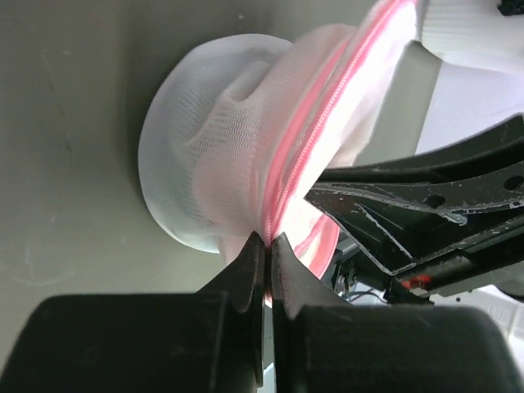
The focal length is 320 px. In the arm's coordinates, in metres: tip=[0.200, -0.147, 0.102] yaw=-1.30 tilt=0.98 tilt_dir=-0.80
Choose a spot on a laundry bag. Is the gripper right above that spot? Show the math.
Laundry bag: pixel (255, 112)
Going straight down, the gripper lands at: (222, 218)
Offset right in the image ~ 0.014 m
Offset up in the image ~ 0.053 m
Image right, in the arm's axes = (cos(yaw), sin(yaw)) = (cos(-1.30), sin(-1.30)) = (0.267, -0.964)
Image up, in the arm's axes = (-sin(yaw), cos(yaw)) = (0.964, 0.267)
Move = offset right * image right + offset up * image up = 0.014 * (0.267, -0.964) + 0.053 * (0.964, 0.267) = (0.055, 0.001) m
New position = tip + move = (0.200, -0.147) + (0.055, 0.001) = (0.255, -0.146) m
Length of the move = sqrt(0.055**2 + 0.001**2) = 0.055 m
Lined up (within 0.02 m)? 0.055 >= 0.02, so no
